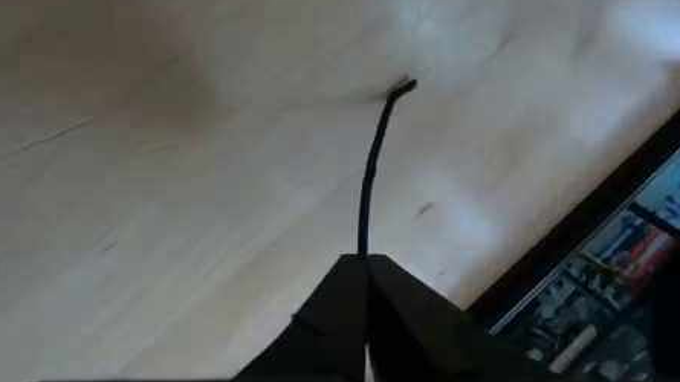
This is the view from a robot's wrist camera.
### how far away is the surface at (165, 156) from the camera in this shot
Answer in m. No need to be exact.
Approximately 0.10 meters.

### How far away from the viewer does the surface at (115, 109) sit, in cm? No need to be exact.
Approximately 9 centimeters.

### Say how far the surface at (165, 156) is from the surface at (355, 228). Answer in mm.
Approximately 79 millimeters.

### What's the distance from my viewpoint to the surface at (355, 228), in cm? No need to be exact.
Approximately 16 centimeters.

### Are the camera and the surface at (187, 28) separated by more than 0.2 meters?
No.

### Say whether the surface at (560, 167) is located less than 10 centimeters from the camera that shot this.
No.

